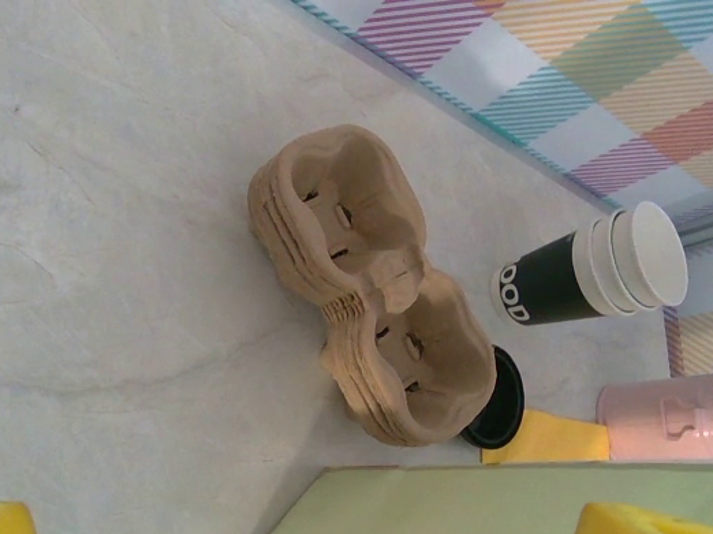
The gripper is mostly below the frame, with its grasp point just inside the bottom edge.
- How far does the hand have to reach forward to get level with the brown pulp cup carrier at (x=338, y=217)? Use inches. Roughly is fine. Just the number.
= 12
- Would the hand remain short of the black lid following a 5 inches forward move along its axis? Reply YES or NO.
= YES
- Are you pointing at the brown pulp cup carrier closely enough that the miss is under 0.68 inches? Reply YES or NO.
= NO
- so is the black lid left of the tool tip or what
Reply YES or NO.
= NO
